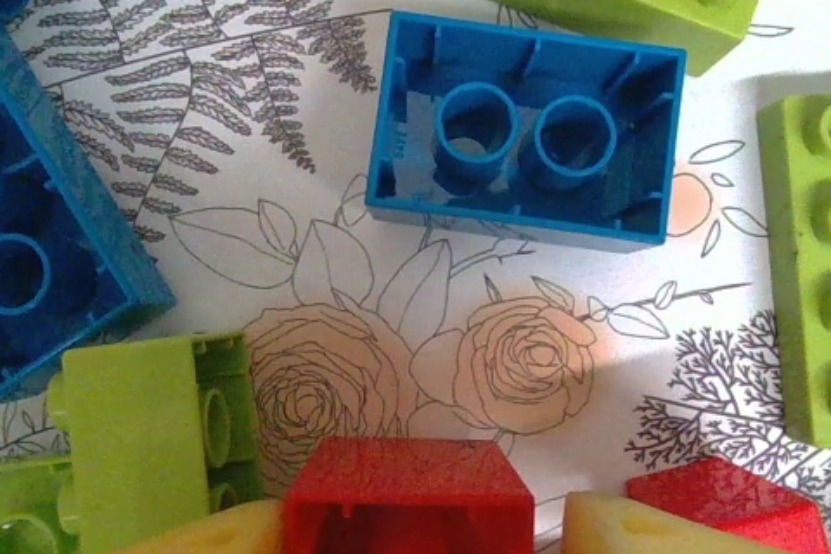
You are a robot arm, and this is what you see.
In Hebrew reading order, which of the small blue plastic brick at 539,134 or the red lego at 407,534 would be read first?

the small blue plastic brick

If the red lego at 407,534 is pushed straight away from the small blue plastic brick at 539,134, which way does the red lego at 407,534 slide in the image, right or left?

left

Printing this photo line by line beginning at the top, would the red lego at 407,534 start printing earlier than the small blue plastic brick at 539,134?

no

